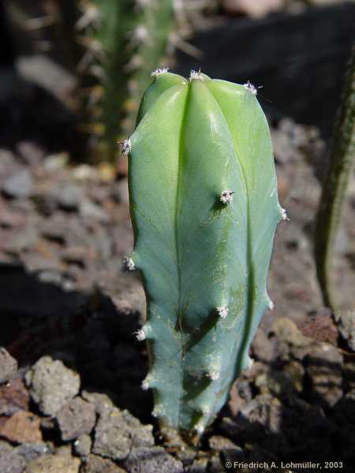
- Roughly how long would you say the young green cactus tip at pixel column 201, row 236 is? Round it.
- Around 9 cm
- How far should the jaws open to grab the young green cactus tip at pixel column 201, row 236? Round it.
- Around 3 cm
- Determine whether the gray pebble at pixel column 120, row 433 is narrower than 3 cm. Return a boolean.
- True
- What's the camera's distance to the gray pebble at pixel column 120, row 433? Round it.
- Around 27 cm
